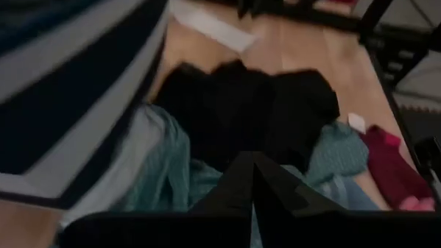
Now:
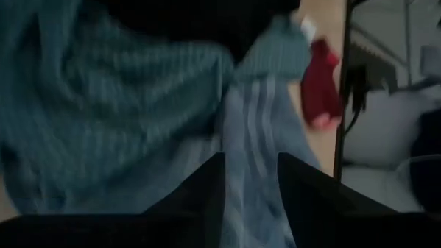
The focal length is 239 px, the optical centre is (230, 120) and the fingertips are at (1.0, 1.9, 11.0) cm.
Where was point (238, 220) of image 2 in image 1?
out of view
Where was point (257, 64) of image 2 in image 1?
[321, 169]
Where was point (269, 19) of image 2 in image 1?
[318, 131]
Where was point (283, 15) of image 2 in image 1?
[329, 124]
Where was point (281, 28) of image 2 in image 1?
[331, 132]
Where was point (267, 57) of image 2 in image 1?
[328, 160]
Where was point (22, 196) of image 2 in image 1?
out of view
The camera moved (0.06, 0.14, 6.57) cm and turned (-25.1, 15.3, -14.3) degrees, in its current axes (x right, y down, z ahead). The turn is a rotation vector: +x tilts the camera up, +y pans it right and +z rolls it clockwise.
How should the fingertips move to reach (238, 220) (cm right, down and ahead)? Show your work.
In image 1: out of view, so can't triangulate
Depth ≈ 19.4 cm
Right of the camera = (x - centre x) × depth / focal length = (238 - 230) × 19.4 / 239 = 0.6 cm
Down from the camera = (y - centre y) × depth / focal length = (220 - 120) × 19.4 / 239 = 8.1 cm
Offset = (right, down, depth) - fingertips = (0.6, 8.1, 19.4) - (1.0, 1.9, 11.0) = (-0.4, 6.2, 8.4) cm
Between the fingers? no
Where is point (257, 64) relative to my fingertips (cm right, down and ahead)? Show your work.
In image 1: (321, 169)
Lens distortion: small, but the point shifts too little to triangulate reliably
Depth ≈ 25.6 cm
Right of the camera = (x - centre x) × depth / focal length = (257 - 230) × 25.6 / 239 = 2.9 cm
Down from the camera = (y - centre y) × depth / focal length = (64 - 120) × 25.6 / 239 = -6.0 cm
Offset = (right, down, depth) - fingertips = (2.9, -6.0, 25.6) - (1.0, 1.9, 11.0) = (1.9, -7.9, 14.6) cm
Between the fingers? no
